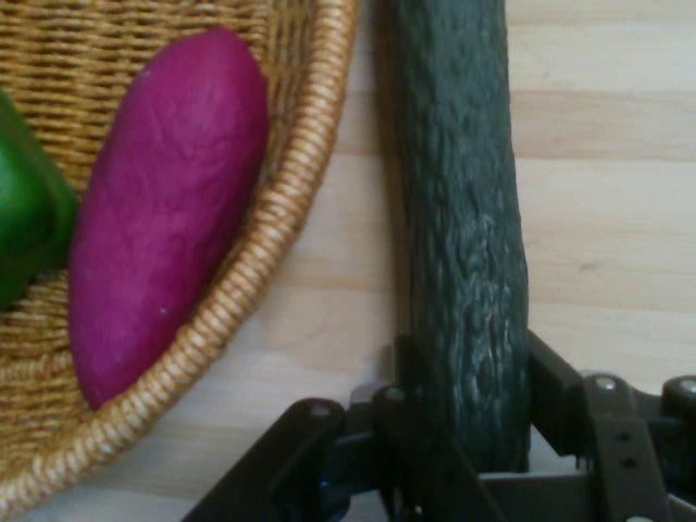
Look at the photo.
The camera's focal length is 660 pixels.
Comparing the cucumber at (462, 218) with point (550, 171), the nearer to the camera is the cucumber at (462, 218).
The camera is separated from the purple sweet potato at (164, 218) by 18 cm.
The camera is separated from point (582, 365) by 20 cm.
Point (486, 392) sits 16 cm from the camera.
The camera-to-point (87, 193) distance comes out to 19 cm.
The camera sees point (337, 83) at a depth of 16 cm.
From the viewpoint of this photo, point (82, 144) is 24 cm away.
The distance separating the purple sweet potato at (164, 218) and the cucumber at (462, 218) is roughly 8 cm.
